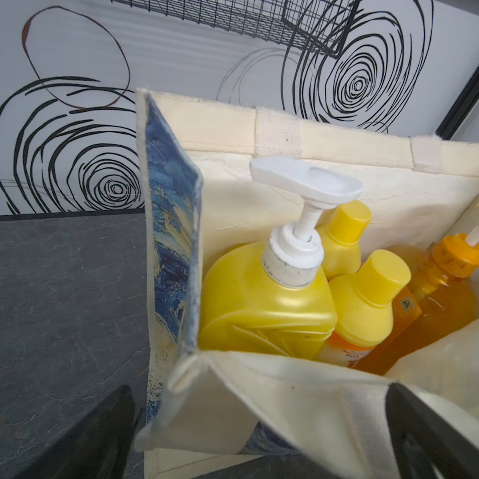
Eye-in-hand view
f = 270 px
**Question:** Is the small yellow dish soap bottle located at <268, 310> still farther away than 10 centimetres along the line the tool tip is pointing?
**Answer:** no

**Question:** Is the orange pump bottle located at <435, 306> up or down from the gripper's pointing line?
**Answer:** down

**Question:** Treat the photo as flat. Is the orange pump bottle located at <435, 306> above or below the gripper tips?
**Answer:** above

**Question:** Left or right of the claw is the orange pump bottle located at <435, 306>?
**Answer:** right

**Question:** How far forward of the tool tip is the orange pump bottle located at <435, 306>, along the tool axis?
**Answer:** about 134 millimetres

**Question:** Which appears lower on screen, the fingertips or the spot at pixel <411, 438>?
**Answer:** the spot at pixel <411, 438>

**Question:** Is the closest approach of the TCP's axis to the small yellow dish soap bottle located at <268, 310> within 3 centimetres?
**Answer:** yes

